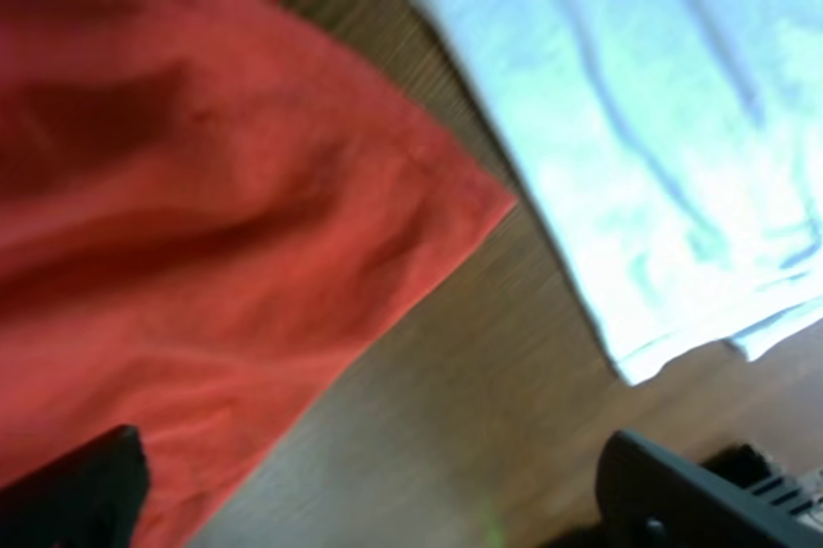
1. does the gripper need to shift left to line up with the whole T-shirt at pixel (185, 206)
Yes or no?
Yes.
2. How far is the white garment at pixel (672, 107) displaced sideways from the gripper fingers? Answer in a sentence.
The off-center distance of the white garment from the gripper centerline is 4.1 inches right.
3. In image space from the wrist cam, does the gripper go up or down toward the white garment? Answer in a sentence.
In the wrist camera image, pointing straight at the white garment requires the gripper to move up.
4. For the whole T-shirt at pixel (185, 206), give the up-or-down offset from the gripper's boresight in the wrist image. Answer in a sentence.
To bring the jaws onto the whole T-shirt at pixel (185, 206) vertically in the wrist view, the gripper should travel 0.6 inches up.
